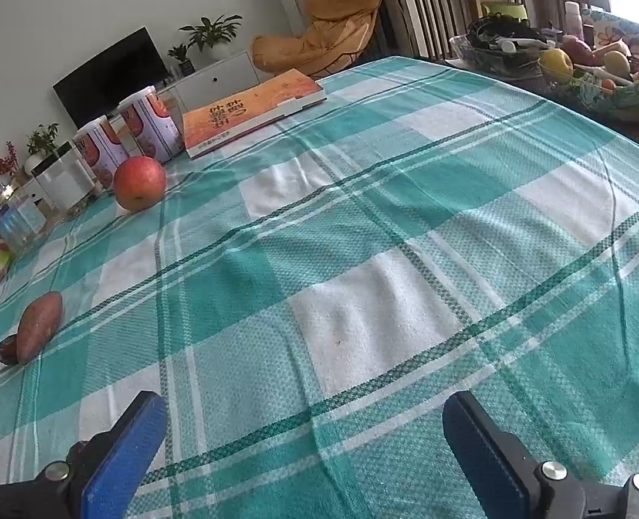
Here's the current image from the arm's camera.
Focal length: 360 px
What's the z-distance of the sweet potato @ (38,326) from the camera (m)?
0.257 m
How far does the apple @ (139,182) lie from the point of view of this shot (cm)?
37.0 cm
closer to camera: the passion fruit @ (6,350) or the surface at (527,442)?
the surface at (527,442)
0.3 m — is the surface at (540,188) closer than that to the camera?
yes
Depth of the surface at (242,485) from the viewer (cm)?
14.0 cm
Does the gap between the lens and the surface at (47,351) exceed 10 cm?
yes
